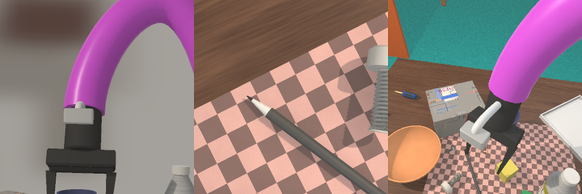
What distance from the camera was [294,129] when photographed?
222 mm

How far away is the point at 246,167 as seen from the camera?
23.0 centimetres

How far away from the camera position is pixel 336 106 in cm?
22.9

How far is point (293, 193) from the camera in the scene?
22.6 cm

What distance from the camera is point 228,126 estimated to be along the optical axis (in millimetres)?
233

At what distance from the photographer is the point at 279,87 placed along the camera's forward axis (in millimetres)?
233
